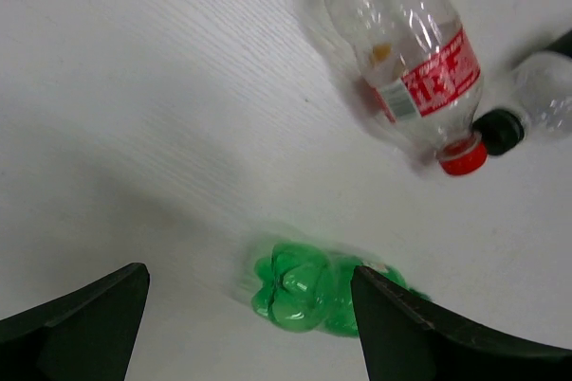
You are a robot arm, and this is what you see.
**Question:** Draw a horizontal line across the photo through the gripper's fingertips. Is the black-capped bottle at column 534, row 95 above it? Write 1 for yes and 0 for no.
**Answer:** 1

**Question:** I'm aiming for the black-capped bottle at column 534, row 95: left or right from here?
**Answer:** right

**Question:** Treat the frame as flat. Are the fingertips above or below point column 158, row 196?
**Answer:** below

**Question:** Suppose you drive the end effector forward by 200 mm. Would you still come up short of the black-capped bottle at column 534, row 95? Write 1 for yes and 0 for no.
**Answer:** 0

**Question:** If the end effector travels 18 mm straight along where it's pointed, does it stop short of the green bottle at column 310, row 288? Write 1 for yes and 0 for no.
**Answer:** 1

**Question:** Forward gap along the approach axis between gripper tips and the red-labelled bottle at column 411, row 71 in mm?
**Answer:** 124 mm

